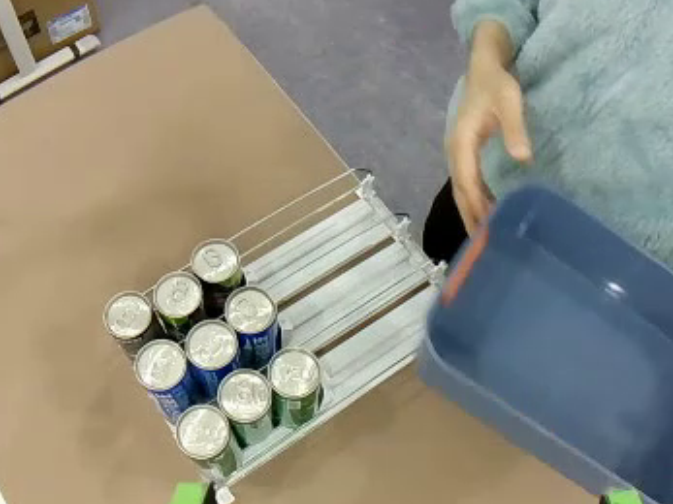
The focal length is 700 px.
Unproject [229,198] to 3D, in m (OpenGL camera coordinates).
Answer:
(-0.140, 0.071, -0.911)

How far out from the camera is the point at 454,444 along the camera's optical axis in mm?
771

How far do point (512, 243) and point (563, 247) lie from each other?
2.15 inches

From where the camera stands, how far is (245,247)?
878 mm

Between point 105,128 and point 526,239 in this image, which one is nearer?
point 526,239

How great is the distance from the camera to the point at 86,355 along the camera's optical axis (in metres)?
0.80

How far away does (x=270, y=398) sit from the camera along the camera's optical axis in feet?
2.23

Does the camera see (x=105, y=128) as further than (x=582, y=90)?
Yes

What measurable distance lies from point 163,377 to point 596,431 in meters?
0.43

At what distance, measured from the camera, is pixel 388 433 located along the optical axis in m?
0.78

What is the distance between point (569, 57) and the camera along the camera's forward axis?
65.6cm

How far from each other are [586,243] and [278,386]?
0.35 metres

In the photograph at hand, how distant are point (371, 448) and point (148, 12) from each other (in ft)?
6.36

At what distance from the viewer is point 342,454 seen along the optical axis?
0.76 meters

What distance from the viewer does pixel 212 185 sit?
0.92 meters

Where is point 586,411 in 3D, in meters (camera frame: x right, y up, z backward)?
(0.254, -0.161, -0.666)

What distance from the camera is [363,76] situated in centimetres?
216.3

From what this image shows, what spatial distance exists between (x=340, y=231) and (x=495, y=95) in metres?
0.30

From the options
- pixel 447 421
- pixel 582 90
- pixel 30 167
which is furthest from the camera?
pixel 30 167

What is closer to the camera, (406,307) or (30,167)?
(406,307)

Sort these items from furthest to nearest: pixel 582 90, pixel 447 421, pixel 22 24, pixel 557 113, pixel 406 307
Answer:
pixel 22 24 > pixel 406 307 > pixel 447 421 > pixel 557 113 > pixel 582 90

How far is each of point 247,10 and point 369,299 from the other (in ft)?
5.58

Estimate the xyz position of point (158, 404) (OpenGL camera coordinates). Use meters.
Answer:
(-0.189, -0.156, -0.706)
